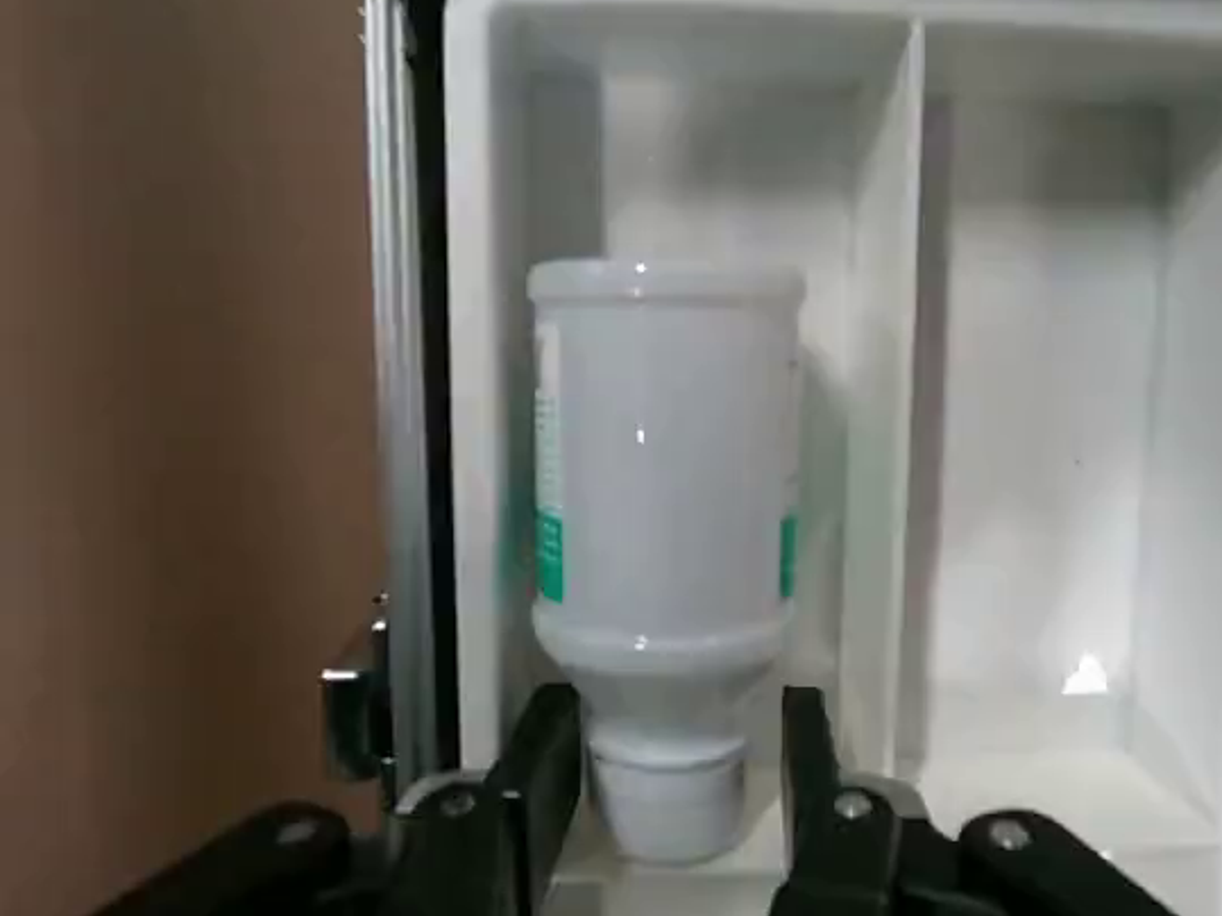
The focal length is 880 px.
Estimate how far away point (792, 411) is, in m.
0.137
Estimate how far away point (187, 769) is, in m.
0.250
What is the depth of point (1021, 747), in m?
0.189
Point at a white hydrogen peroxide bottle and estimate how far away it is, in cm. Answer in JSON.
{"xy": [665, 479], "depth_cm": 12.5}
